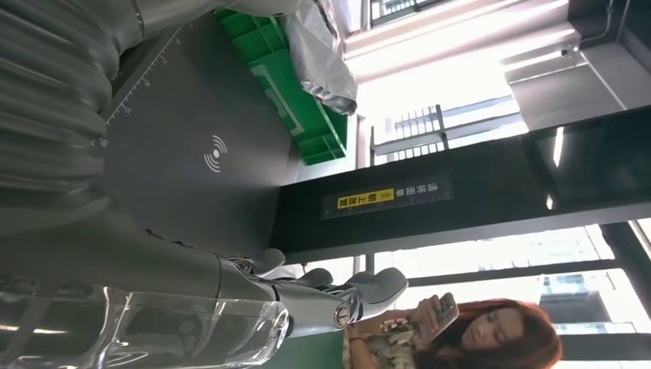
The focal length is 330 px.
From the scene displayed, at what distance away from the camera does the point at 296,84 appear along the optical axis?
0.638 meters

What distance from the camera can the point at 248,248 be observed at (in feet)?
1.650
